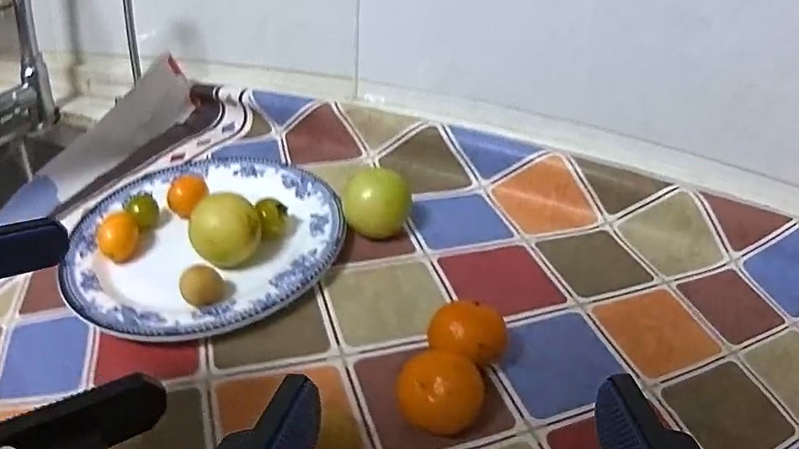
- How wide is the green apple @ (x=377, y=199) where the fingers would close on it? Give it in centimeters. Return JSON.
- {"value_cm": 4.8}
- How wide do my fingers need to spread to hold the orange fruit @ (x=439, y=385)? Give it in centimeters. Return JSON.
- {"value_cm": 4.1}
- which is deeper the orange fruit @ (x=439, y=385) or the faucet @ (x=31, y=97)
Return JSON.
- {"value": "faucet"}
